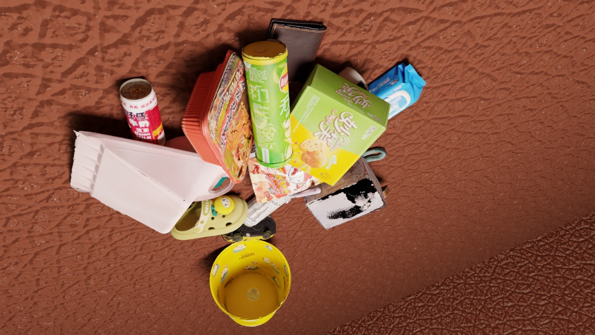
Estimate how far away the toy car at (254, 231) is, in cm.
113.5
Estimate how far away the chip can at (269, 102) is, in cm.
72.4
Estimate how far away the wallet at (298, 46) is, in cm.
72.5
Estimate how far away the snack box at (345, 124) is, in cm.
81.0
